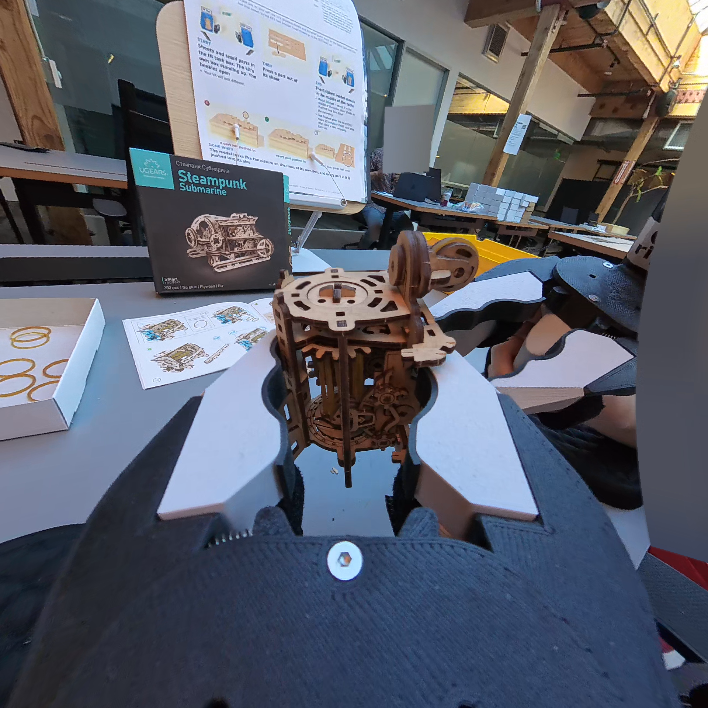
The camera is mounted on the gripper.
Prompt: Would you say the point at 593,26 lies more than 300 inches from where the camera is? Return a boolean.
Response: False

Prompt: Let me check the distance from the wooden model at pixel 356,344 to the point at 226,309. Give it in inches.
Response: 14.0

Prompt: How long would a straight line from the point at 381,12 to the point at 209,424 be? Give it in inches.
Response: 212.0

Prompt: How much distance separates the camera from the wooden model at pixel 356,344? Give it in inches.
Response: 4.2

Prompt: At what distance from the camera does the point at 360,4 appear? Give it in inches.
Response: 133.3

